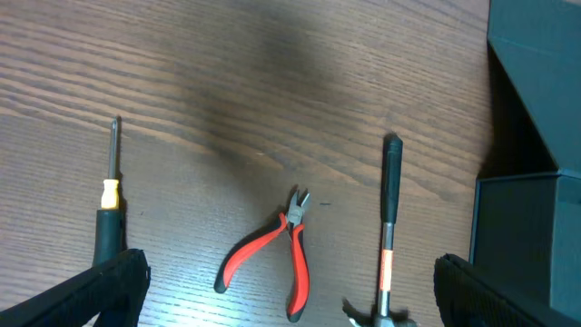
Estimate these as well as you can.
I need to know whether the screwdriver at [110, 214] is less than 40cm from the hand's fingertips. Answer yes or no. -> Yes
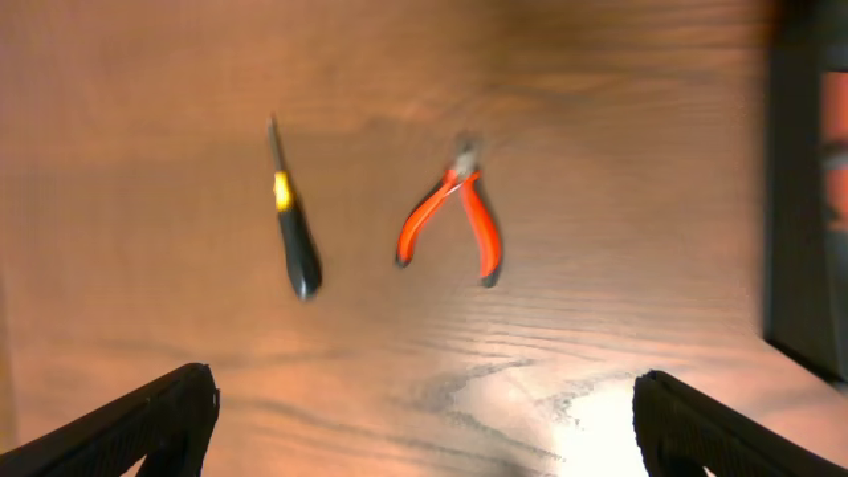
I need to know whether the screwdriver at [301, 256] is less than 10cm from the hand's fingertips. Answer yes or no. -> No
